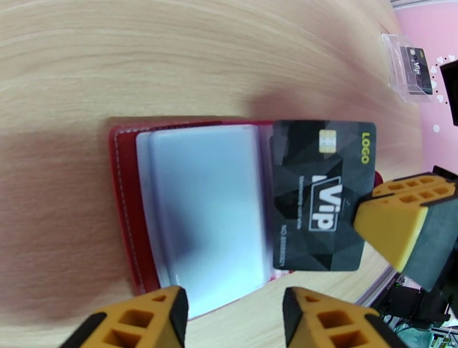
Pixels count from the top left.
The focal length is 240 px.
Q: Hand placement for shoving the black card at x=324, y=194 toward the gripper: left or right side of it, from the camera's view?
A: right
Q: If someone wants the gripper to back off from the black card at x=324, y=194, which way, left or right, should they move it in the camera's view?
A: left
